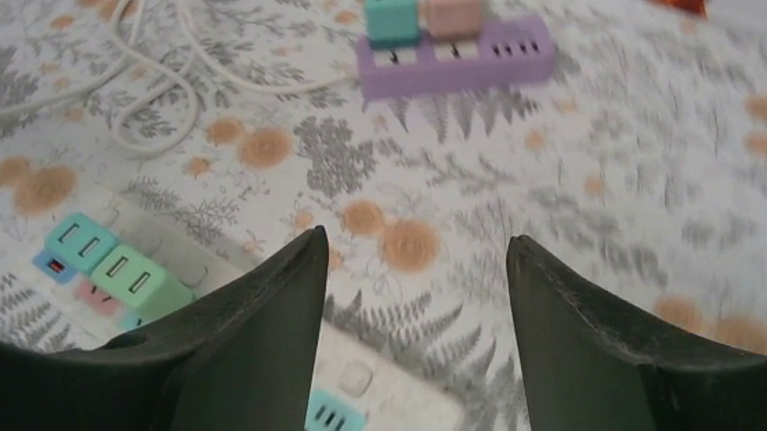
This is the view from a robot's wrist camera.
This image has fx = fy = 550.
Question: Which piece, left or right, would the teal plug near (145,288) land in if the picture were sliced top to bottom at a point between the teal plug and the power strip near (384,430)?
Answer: left

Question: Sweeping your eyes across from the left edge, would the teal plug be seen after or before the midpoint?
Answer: before

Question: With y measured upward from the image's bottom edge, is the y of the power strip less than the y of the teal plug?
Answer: yes

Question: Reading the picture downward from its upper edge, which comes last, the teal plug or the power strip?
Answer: the power strip

